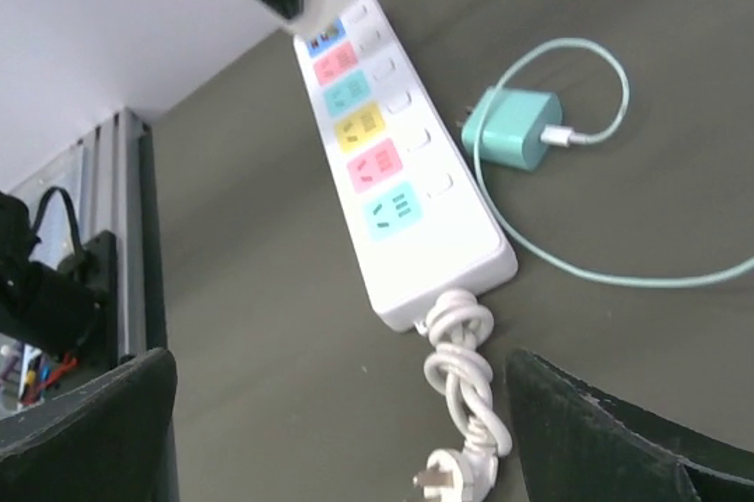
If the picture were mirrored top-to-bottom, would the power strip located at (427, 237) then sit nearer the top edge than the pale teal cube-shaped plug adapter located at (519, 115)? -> Yes.
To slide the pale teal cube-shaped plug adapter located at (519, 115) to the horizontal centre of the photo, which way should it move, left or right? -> Left.
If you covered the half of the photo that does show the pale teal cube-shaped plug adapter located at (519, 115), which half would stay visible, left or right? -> Left.
